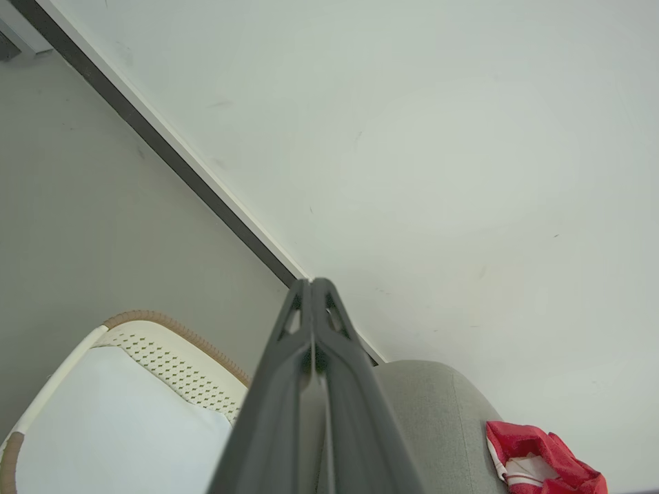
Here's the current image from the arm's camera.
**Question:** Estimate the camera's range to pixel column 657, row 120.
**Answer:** 23.2 in.

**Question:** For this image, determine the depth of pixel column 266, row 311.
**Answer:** 30.7 in.

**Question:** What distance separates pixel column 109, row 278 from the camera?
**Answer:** 19.8 in.

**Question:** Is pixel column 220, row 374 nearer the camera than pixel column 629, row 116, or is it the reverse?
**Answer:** Pixel column 220, row 374.

